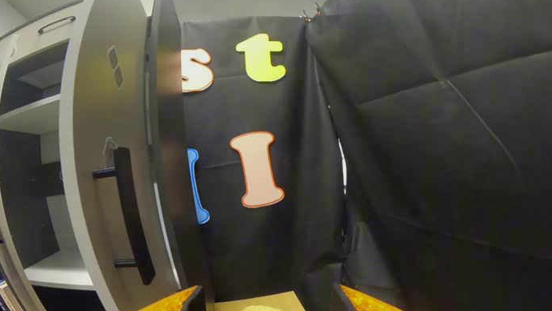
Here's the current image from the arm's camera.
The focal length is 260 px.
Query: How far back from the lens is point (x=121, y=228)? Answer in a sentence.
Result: The camera sees point (x=121, y=228) at a depth of 9 inches.
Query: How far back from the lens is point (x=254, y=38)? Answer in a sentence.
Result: The camera sees point (x=254, y=38) at a depth of 46 inches.
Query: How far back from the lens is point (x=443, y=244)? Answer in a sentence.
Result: The camera sees point (x=443, y=244) at a depth of 20 inches.
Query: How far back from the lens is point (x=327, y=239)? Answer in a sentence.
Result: The camera sees point (x=327, y=239) at a depth of 42 inches.
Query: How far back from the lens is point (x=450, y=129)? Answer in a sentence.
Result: The camera sees point (x=450, y=129) at a depth of 18 inches.
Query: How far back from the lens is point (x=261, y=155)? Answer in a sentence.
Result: The camera sees point (x=261, y=155) at a depth of 43 inches.
